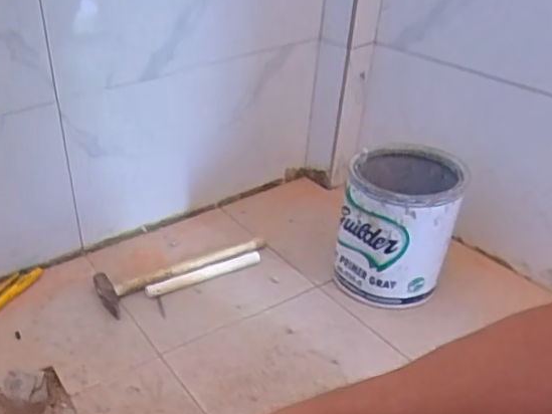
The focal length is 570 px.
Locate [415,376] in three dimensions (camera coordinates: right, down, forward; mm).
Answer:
(104, 130, 448)

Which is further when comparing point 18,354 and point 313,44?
point 313,44

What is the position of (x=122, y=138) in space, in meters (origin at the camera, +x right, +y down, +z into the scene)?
(-0.279, -0.125, 1.016)

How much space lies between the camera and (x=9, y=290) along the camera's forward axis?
89.7cm

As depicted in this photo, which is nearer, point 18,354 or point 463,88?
point 18,354

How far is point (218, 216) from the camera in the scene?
116.9 centimetres

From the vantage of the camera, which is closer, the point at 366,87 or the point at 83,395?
the point at 83,395

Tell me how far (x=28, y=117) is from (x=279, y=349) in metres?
0.538

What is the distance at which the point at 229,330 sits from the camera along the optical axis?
34.54 inches

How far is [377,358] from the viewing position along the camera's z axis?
859mm

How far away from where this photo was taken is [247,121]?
1149mm

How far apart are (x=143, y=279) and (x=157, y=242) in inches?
6.11

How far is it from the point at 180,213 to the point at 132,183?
0.421 feet

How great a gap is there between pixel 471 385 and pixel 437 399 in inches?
0.99

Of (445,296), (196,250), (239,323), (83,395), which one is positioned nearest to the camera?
(83,395)

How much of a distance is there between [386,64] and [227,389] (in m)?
0.656

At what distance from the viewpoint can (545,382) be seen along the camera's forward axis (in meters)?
0.401

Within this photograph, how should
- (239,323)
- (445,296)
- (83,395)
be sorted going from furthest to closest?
(445,296), (239,323), (83,395)

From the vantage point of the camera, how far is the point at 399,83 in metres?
1.092

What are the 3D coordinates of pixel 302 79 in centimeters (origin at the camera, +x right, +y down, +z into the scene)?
(4.3, -24.3, 116.8)

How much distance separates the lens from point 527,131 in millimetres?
1024

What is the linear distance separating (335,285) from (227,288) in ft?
0.591

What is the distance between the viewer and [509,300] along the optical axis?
985 millimetres
